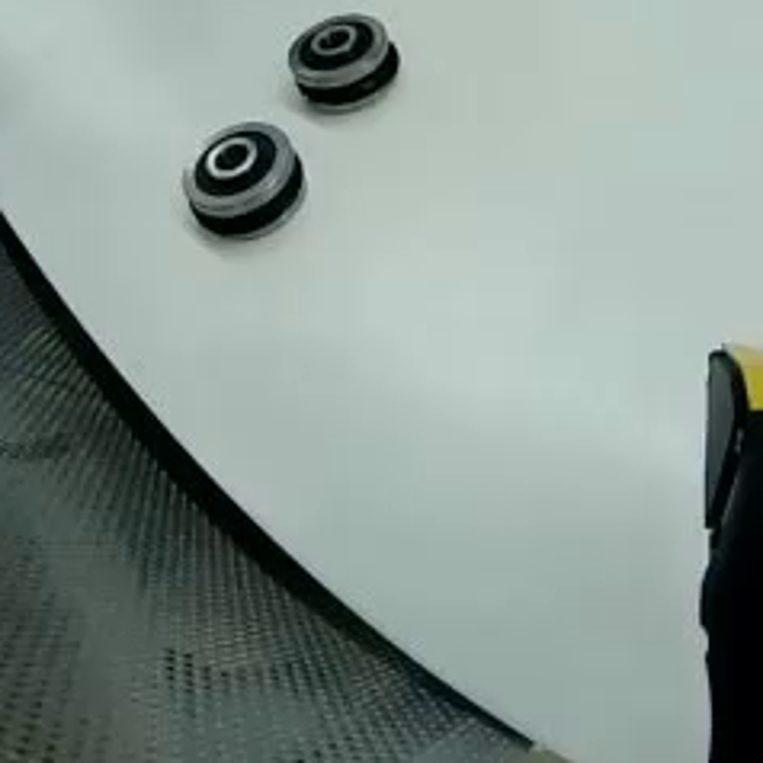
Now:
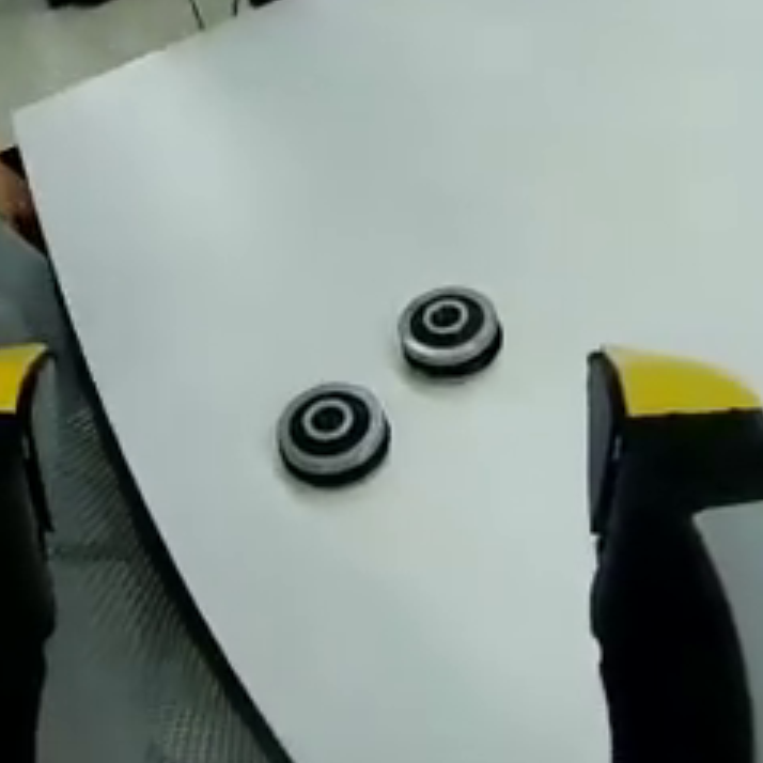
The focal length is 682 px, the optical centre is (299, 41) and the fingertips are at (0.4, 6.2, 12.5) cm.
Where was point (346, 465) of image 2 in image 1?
[257, 201]
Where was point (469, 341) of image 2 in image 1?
[362, 58]
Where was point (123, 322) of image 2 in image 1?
[17, 138]
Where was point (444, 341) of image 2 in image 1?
[335, 62]
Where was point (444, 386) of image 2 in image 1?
[345, 112]
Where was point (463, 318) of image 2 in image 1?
[352, 39]
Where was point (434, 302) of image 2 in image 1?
[321, 31]
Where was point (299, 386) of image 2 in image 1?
[200, 138]
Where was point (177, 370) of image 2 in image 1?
[76, 166]
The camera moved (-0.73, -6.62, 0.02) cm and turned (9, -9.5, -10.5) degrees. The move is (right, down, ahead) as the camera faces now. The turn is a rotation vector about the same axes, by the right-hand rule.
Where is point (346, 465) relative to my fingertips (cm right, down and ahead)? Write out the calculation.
In image 1: (257, 201)
Lens distortion: too large to triangulate
Estimated depth ~ 21.0 cm
Right of the camera ~ 1.7 cm
Down from the camera ~ 15.2 cm
Offset = (right, down, depth) - fingertips = (1.7, 15.2, 21.0) - (0.4, 6.2, 12.5) = (1.3, 9.0, 8.5) cm
If I closed now, would that point be between the fingertips? no
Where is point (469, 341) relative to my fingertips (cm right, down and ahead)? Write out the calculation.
In image 1: (362, 58)
Lens distortion: too large to triangulate
Estimated depth ~ 24.9 cm
Right of the camera ~ 6.8 cm
Down from the camera ~ 12.0 cm
Offset = (right, down, depth) - fingertips = (6.8, 12.0, 24.9) - (0.4, 6.2, 12.5) = (6.4, 5.8, 12.4) cm
If I closed now, would that point be between the fingertips? no
